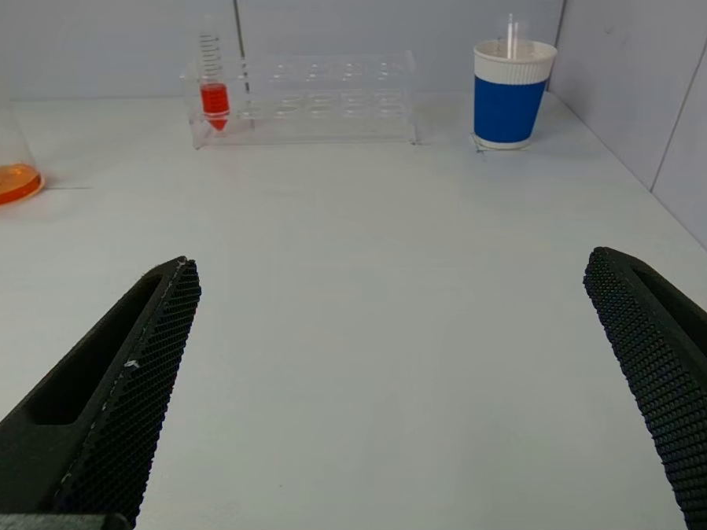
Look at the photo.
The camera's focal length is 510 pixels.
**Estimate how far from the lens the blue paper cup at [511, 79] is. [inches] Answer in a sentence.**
The camera sees the blue paper cup at [511, 79] at a depth of 18 inches.

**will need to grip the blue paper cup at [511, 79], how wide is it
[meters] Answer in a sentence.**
To grasp the blue paper cup at [511, 79], the gripper must open about 0.06 meters.

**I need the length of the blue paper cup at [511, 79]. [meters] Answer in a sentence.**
The longest visible dimension of the blue paper cup at [511, 79] is 0.09 meters.

